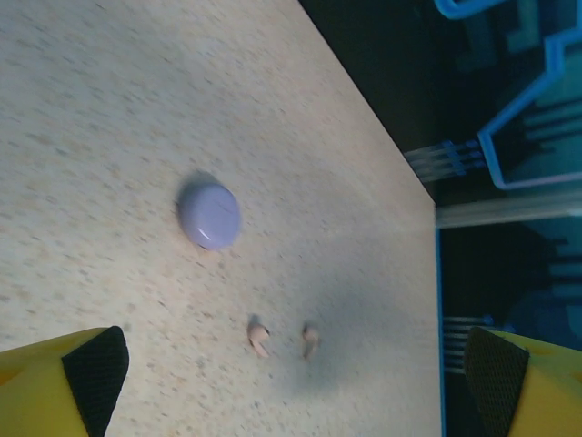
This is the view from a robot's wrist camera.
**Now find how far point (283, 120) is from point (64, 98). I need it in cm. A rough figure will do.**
22

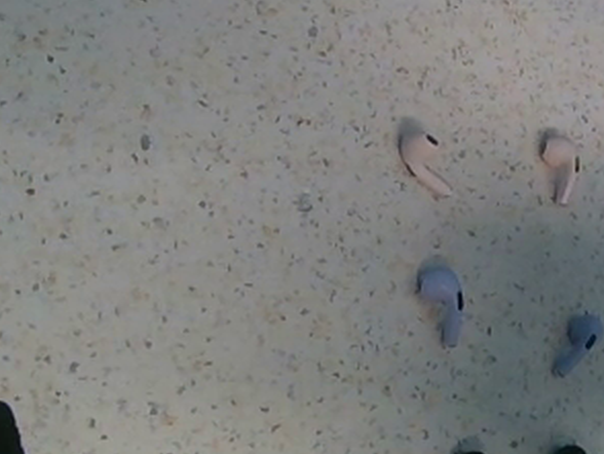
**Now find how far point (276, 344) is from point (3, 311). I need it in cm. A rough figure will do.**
9

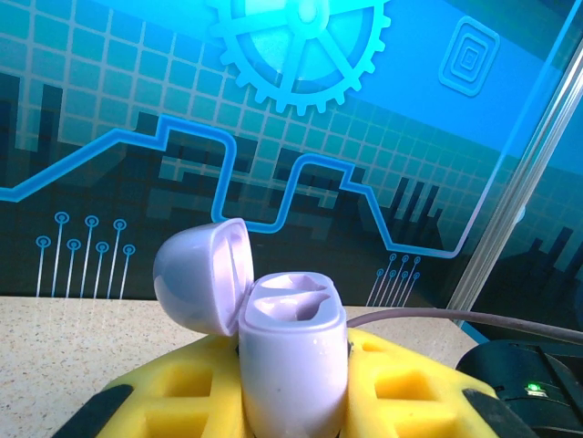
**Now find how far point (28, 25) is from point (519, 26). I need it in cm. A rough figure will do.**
79

